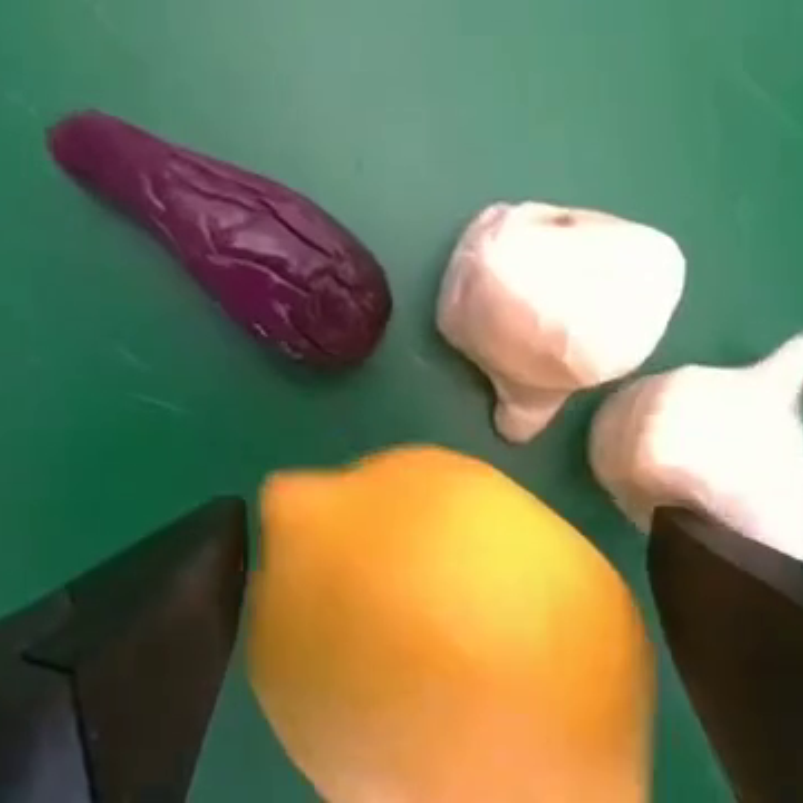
In pixel coordinates, is x of the yellow lemon minus x of the eggplant negative or positive?
Positive.

As the camera sees it, on which side, left or right, is the eggplant free to be touched without a sideways swipe also catching the garlic bulb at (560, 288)?
Left.

Looking from the bottom of the picture upward, is the eggplant seen later than the yellow lemon?
Yes.

